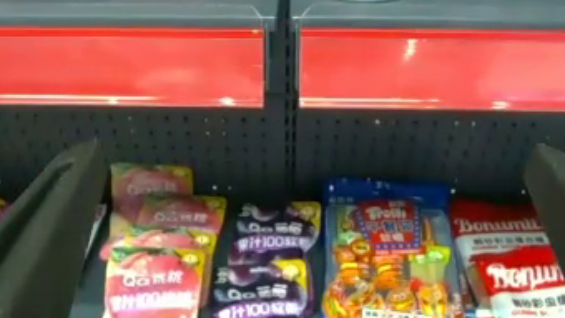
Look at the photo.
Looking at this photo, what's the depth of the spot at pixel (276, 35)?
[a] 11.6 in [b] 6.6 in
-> a
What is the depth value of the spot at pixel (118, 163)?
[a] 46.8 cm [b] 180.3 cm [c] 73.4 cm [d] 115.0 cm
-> c
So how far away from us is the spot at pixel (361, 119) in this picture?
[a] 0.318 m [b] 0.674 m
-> b
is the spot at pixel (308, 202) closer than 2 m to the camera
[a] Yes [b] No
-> a
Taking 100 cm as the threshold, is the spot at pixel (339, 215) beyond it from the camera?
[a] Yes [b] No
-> b
